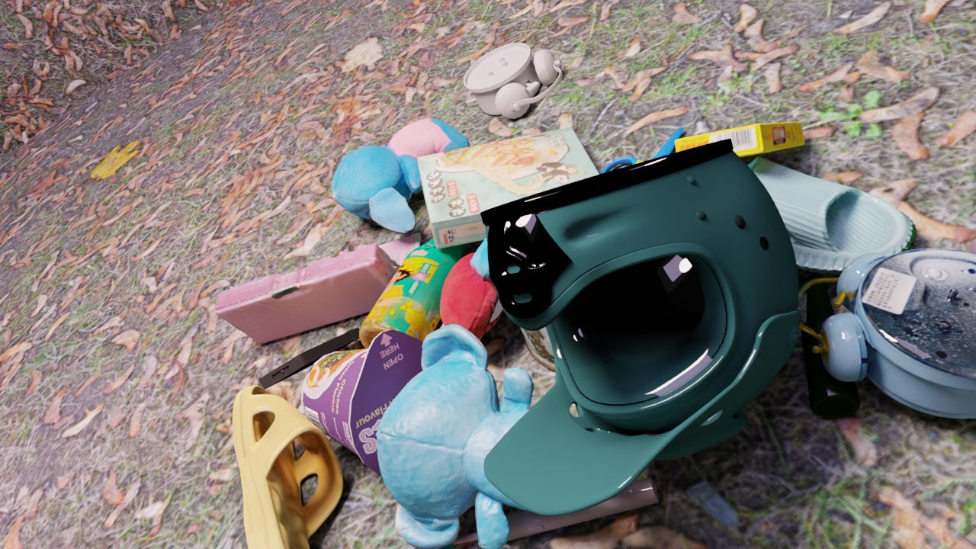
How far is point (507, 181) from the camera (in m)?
0.78
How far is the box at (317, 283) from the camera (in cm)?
85.7
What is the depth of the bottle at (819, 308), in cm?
53.7
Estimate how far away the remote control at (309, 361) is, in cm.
74.5
